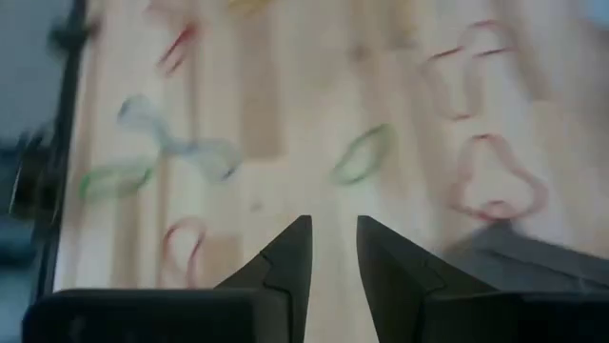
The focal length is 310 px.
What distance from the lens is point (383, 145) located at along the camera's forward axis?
1.053 feet

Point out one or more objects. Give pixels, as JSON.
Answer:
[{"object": "green band", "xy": [362, 151]}]

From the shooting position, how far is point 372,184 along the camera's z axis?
309 millimetres

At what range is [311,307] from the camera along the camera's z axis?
0.910ft

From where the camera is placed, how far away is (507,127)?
32.2cm

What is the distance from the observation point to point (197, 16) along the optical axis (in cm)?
37.9

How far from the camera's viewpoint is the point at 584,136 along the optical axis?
0.316 metres

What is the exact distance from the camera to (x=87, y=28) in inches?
14.86

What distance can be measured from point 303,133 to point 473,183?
178 mm

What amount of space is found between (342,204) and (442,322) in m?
0.251

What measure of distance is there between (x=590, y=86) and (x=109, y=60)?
54.3 cm

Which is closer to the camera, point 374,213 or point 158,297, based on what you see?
point 158,297

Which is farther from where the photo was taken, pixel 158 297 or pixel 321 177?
pixel 321 177

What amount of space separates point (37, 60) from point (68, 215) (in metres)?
0.204

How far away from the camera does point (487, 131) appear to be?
32.1cm

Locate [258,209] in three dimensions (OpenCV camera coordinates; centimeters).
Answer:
(-4.7, 3.5, 30.6)

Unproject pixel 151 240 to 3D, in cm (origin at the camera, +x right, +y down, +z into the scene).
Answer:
(-14.9, 6.5, 29.9)
